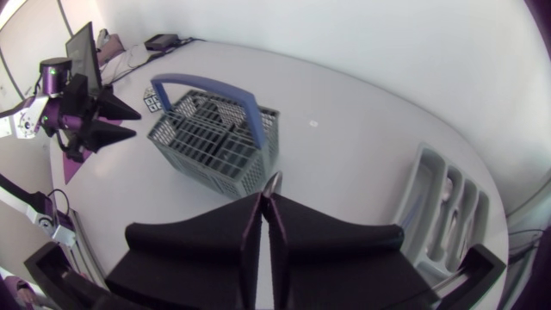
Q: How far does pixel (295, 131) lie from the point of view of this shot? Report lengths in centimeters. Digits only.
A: 45.9
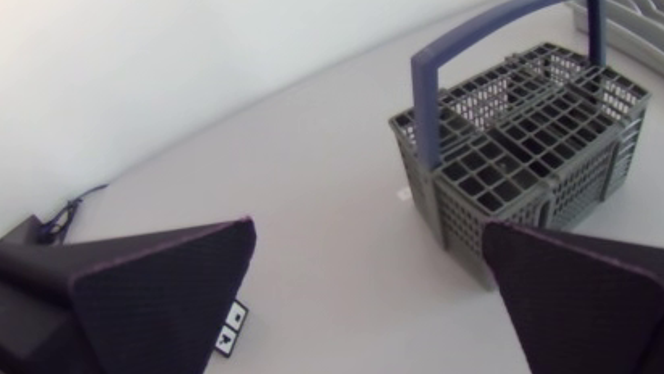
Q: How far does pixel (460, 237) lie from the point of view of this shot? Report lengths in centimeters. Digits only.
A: 28.9
